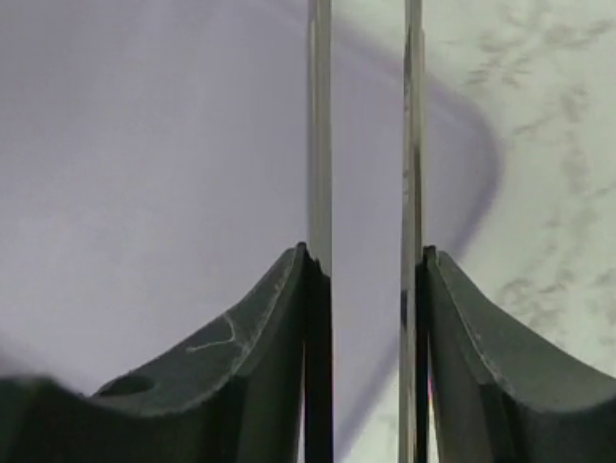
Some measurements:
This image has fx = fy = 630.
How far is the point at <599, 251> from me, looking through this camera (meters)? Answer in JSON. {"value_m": 0.307}
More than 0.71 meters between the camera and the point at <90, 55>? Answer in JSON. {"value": false}
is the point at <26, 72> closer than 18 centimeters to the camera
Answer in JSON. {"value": false}
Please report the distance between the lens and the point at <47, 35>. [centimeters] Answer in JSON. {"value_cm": 29.6}
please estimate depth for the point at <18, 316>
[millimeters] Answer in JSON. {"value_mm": 312}
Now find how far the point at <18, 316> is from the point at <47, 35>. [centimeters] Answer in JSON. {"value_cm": 13.2}
